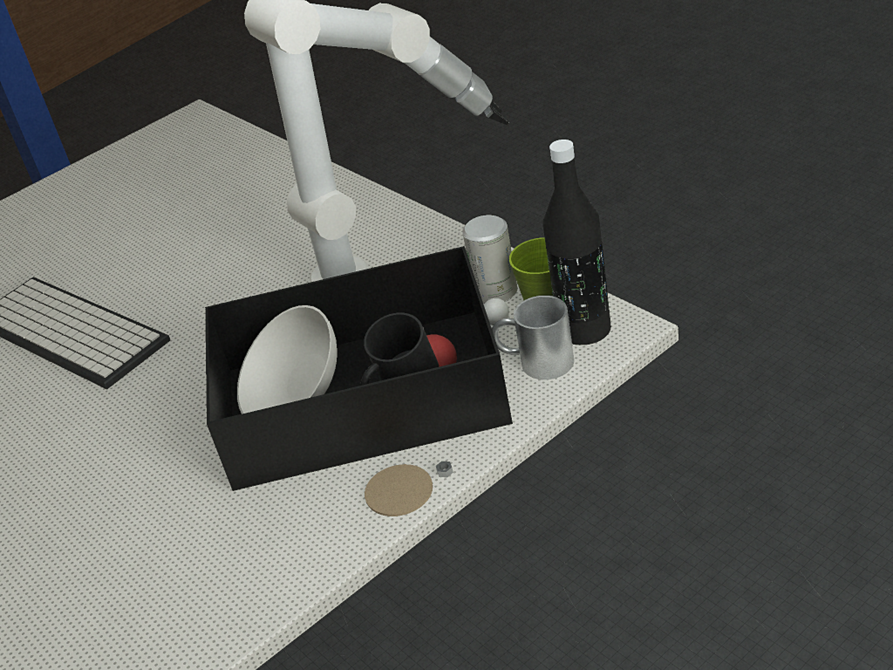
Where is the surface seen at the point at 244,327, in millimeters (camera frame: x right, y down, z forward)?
(-292, -11, 1788)

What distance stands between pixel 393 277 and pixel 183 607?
56.0cm

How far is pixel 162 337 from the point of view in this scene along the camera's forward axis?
6.253 ft

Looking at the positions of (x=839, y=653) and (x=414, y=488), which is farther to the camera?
(x=839, y=653)

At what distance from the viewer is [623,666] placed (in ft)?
7.41

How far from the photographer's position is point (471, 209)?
3568 millimetres

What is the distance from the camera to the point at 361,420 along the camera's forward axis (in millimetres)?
1592

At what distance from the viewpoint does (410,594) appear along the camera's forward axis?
2.48 m

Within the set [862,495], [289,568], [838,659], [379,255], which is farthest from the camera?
[862,495]

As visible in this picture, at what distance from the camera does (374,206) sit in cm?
213.1

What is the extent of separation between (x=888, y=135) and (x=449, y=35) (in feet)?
5.56

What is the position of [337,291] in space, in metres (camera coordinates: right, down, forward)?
(-0.156, -0.062, 1.778)

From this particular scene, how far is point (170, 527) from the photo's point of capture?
5.228 ft

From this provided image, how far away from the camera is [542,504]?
2.61 meters

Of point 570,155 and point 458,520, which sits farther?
point 458,520

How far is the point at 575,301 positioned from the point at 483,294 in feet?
0.62

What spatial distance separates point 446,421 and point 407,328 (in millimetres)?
138
